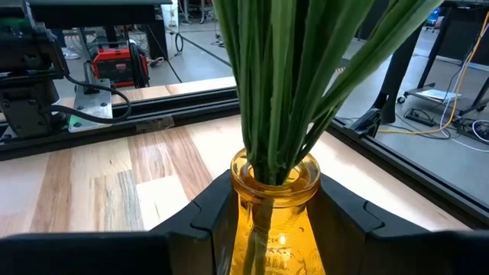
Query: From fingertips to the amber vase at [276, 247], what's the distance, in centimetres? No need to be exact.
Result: Distance is 3 centimeters.
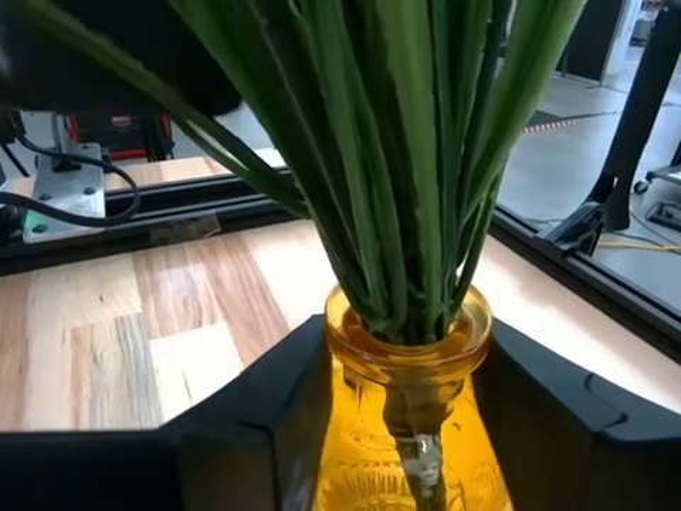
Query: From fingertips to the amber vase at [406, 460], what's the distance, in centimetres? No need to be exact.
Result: Distance is 3 centimeters.
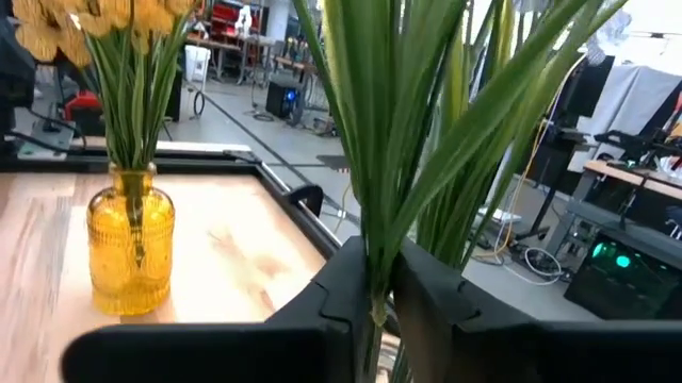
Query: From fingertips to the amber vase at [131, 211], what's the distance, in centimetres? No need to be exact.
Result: Distance is 25 centimeters.
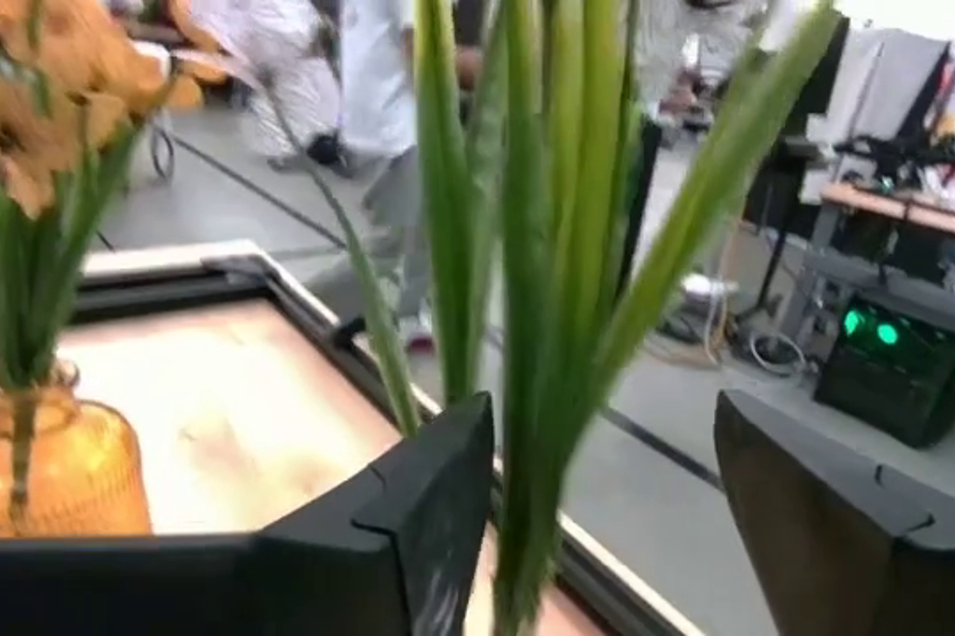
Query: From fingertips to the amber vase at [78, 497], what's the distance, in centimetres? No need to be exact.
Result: Distance is 25 centimeters.
